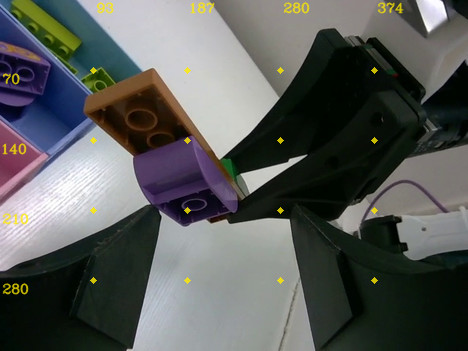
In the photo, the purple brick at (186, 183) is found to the left of the gripper.
